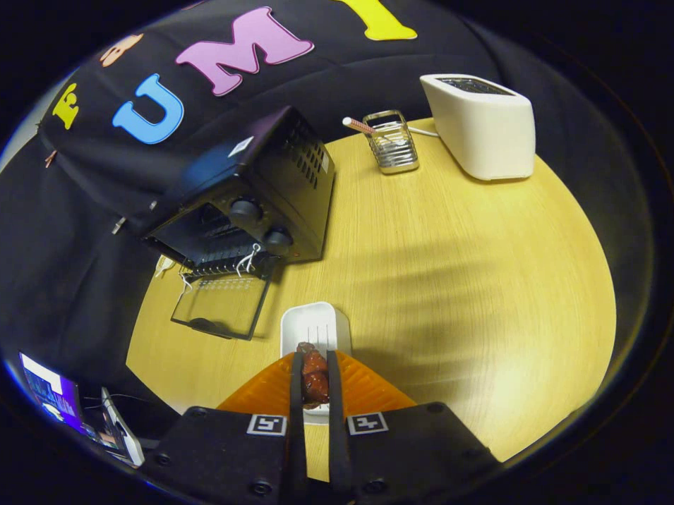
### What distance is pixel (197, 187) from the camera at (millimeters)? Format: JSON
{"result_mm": 236}

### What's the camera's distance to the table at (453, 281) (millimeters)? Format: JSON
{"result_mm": 240}

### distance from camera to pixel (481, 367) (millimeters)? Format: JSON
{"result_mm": 170}

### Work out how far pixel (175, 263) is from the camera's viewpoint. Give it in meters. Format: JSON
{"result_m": 0.579}

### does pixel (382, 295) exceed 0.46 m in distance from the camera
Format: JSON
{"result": false}

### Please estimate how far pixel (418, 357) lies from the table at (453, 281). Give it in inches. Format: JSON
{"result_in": 4.1}

